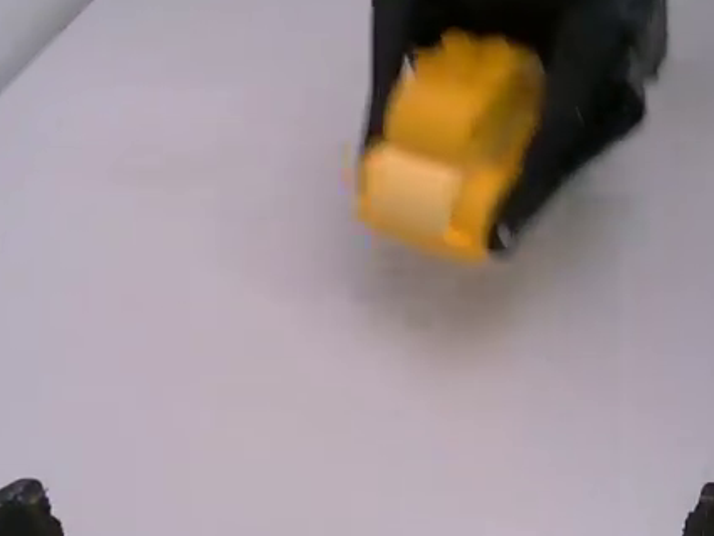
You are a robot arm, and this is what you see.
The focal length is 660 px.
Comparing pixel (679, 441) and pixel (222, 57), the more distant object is pixel (222, 57).
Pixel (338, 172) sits 35.7 centimeters from the camera.
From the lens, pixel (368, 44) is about 44.5 centimeters away.
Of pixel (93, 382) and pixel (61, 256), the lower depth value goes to pixel (93, 382).
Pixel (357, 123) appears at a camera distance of 38.5 centimeters.
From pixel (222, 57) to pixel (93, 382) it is 26.7 centimeters.
